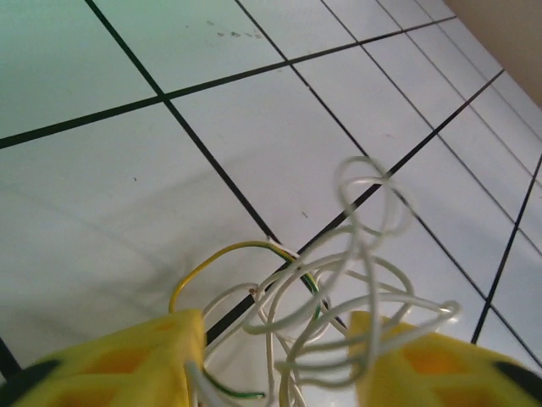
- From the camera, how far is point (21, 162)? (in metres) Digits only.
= 0.12
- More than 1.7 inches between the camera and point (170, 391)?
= Yep
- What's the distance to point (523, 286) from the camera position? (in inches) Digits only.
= 9
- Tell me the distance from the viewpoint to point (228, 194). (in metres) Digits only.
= 0.15
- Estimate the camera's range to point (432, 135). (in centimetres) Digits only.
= 27
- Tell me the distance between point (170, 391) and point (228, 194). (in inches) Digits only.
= 4
